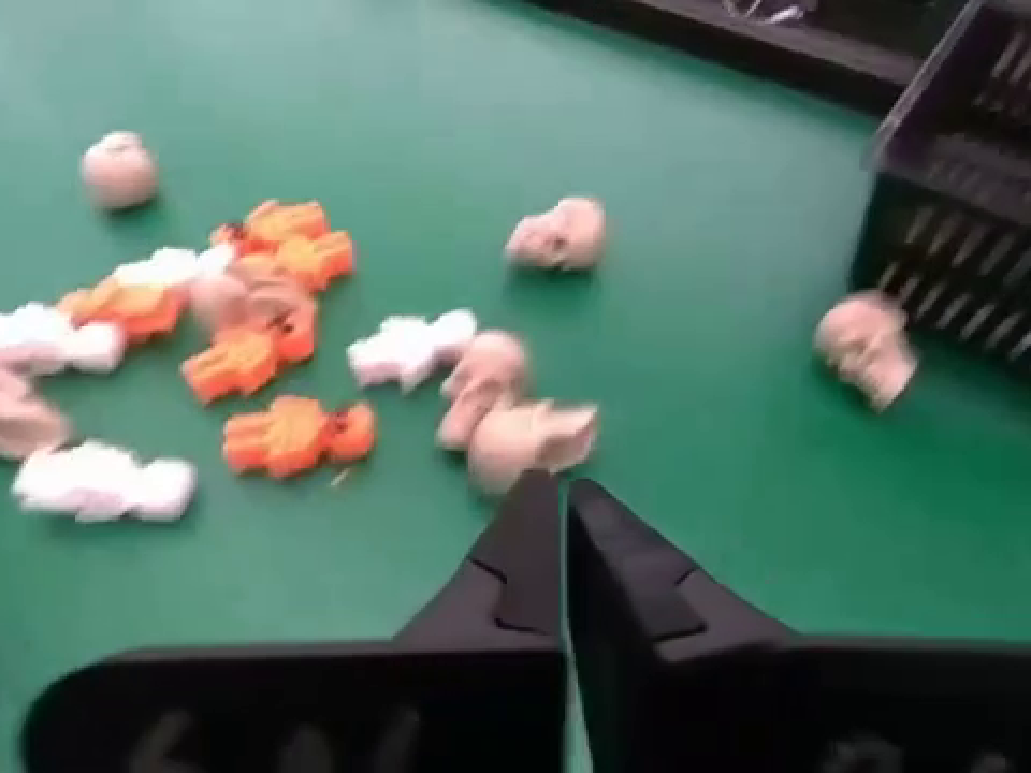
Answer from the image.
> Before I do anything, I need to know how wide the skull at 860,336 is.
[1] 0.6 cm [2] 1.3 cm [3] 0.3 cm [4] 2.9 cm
4
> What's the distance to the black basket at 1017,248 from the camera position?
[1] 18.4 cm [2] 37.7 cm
1
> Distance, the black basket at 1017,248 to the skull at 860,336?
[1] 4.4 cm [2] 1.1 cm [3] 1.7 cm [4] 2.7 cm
1
